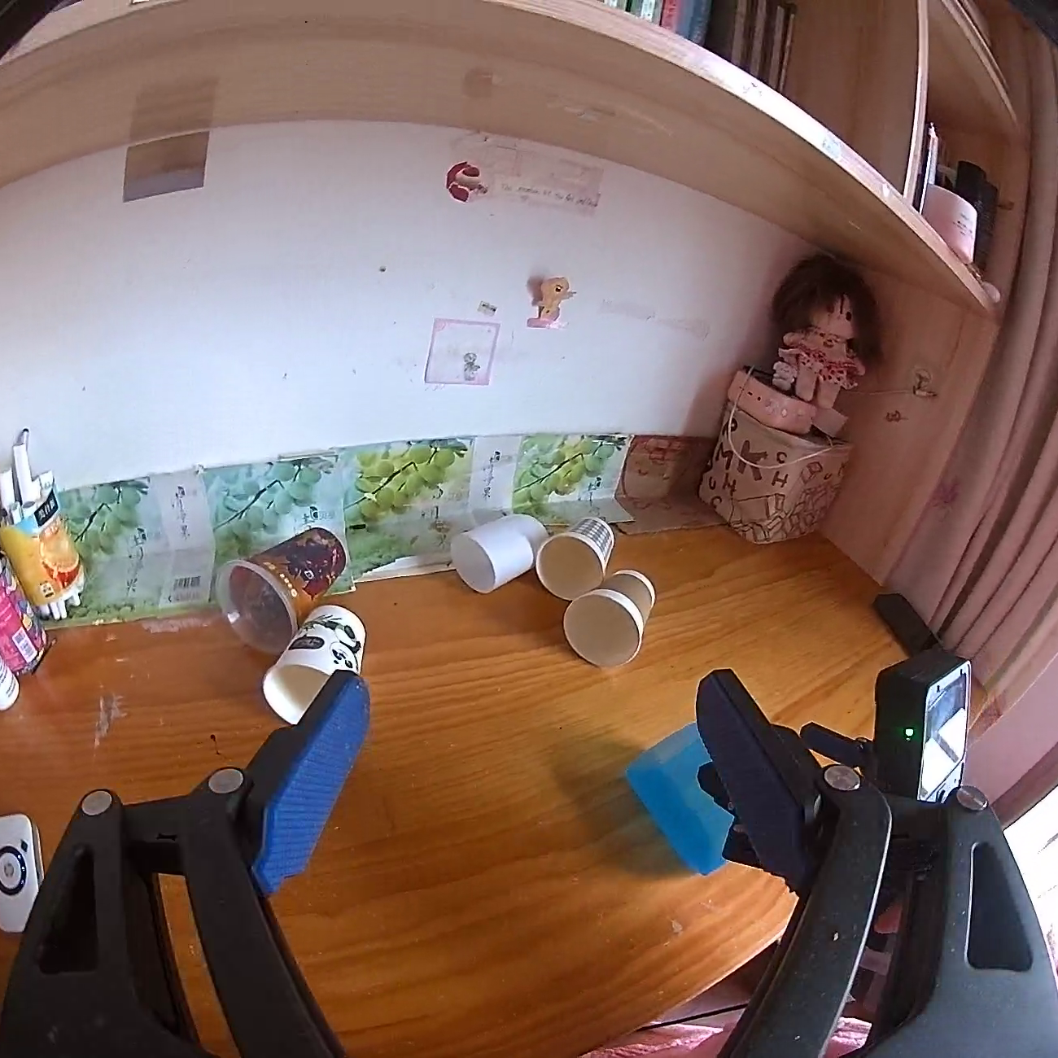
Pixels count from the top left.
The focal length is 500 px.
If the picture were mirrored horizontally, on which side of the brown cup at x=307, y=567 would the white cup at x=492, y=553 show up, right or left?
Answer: Left
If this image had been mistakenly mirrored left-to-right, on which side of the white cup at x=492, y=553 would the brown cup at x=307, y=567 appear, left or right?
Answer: Right
